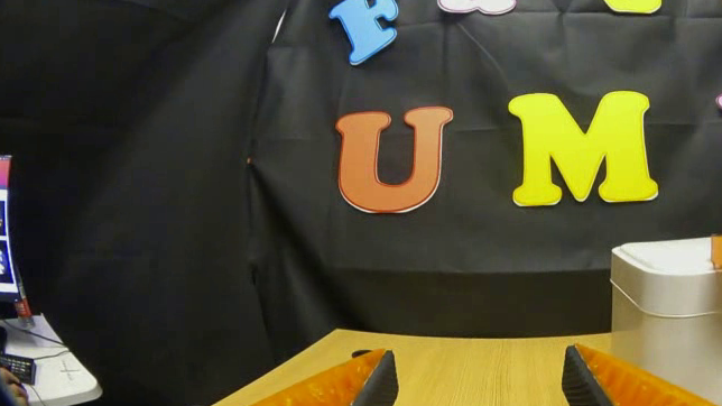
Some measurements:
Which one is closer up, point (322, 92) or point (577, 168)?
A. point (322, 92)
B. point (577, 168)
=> B
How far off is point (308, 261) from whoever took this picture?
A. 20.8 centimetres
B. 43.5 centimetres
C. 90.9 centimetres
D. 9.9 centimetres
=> C
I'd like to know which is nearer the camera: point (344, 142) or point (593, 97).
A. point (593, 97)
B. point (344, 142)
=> A
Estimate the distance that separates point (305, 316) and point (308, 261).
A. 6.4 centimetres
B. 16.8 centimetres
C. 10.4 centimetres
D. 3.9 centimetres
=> B
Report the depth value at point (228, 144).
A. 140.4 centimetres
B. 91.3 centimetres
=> B
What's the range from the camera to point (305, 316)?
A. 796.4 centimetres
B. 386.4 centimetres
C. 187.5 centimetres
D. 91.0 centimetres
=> D
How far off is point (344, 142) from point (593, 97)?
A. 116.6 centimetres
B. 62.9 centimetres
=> B
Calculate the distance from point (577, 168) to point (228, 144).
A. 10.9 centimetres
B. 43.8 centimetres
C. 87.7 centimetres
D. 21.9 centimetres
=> C
